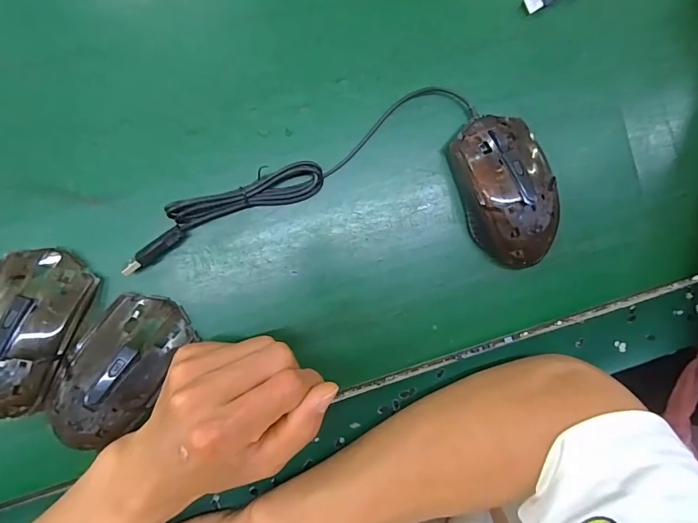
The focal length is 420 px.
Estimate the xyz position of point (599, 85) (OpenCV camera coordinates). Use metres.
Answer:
(0.203, -0.143, 0.331)

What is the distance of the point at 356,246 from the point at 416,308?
0.215 ft

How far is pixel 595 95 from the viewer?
331 millimetres

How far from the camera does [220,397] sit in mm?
222

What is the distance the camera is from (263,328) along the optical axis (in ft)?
0.992

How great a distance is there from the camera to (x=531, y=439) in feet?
0.795

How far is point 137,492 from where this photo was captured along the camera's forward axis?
24.9cm

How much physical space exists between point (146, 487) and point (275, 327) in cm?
11.9

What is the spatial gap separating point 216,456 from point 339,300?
133 mm

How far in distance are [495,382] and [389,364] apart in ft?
0.266

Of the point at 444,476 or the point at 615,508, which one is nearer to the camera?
the point at 615,508

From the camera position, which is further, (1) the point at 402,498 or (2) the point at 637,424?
(1) the point at 402,498

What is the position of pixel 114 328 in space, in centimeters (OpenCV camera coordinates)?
(-15.0, 4.3, 27.5)

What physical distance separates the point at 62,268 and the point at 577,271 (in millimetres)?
376

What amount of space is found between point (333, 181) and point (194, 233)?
0.344ft

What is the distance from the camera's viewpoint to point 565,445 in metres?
0.230

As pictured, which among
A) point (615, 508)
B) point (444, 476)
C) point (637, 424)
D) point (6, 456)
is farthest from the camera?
point (6, 456)

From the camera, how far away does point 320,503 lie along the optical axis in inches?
10.47

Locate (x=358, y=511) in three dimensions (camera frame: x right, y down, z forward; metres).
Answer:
(0.006, 0.157, 0.263)

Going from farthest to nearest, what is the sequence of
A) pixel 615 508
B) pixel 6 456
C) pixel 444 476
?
pixel 6 456 > pixel 444 476 > pixel 615 508

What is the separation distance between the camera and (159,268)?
0.976ft

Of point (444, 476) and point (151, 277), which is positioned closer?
point (444, 476)

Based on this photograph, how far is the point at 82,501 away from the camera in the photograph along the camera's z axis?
25.4 cm
